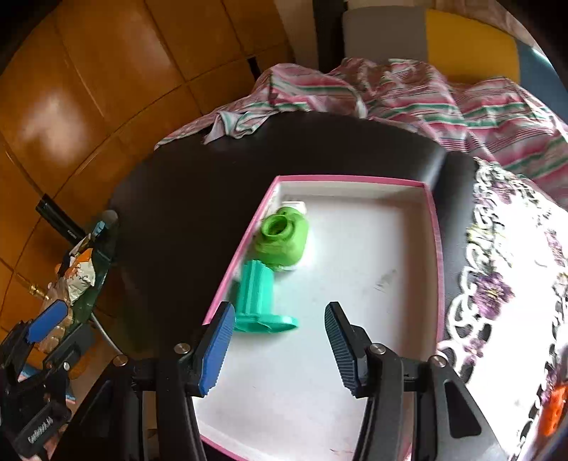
In three-dimensional space, how far apart are pixel (398, 351) and pixel (356, 340)? Give it in mm. Tell me briefly. As the crow flies, pixel (398, 351) to pixel (356, 340) is 105 millimetres.
Is the camera more than 150 millimetres away from pixel (157, 312)? Reply YES or NO. YES.
How much distance lies between pixel (245, 164) and pixel (408, 329), point to point? Give it in mm. Tell me briefly. Straight-line distance, pixel (245, 164) to pixel (408, 329): 366 millimetres.
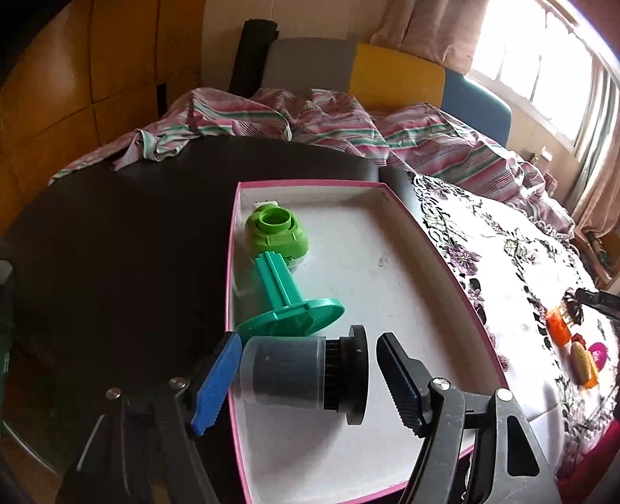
In three-dimensional space, how far apart are pixel (446, 230) and pixel (254, 250)? Give it in mm. Tell me briefly. As the crow flies, pixel (446, 230) to pixel (254, 250) is 266 millimetres.
Is the camera more than 89 millimetres away from pixel (274, 408)? Reply YES or NO. YES.
How much distance lies between pixel (302, 390) and pixel (320, 198), point to point? Give it in mm. Tell me briefly. Straight-line distance, pixel (302, 390) to pixel (320, 198): 232 millimetres.
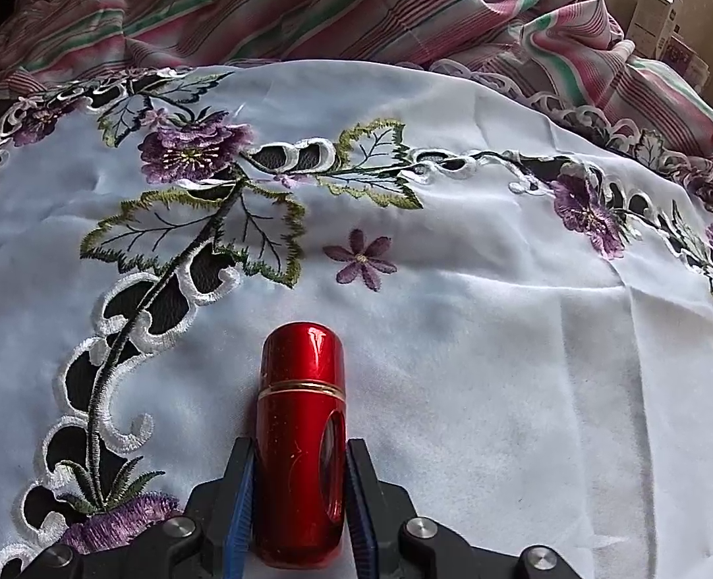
In three-dimensional space, how far apart are pixel (180, 54) and pixel (494, 347)? Give it in mm. Tell me briefly. As the crow flies, pixel (180, 54) to pixel (494, 347) is 476 millimetres.
Is the camera more than 270 millimetres away from pixel (586, 512)? Reply YES or NO. NO.
How much distance lies between pixel (586, 512) and pixel (586, 425), point to point? Give it in mm. Tell me briefly. Straight-line distance, pixel (586, 512) to pixel (586, 425): 35 millimetres.
